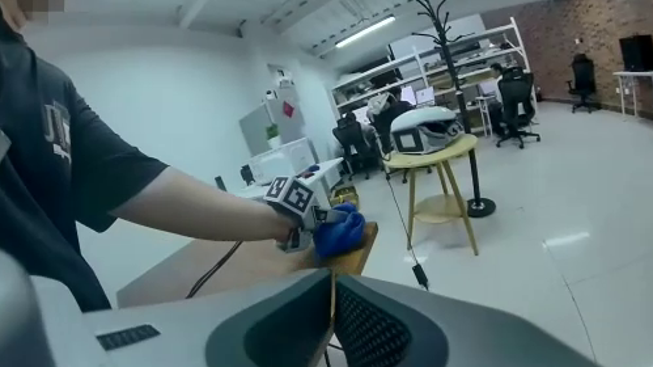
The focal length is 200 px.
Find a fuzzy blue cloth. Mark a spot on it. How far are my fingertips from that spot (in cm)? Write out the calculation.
Where the fingertips would meet: pixel (325, 266), depth ≈ 10.7 cm
Fuzzy blue cloth: pixel (338, 237), depth ≈ 43.0 cm
Ahead = object depth − fingertip depth = 43.0 − 10.7 = 32.3 cm
Right of the fingertips ≈ 0.9 cm
Down from the fingertips ≈ 9.3 cm
Total distance = √(ahead² + right² + down²) = √(32.3² + 0.9² + 9.3²) = 33.6 cm
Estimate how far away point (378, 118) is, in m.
2.590
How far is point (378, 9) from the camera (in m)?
3.119
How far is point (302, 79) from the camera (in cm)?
310.9
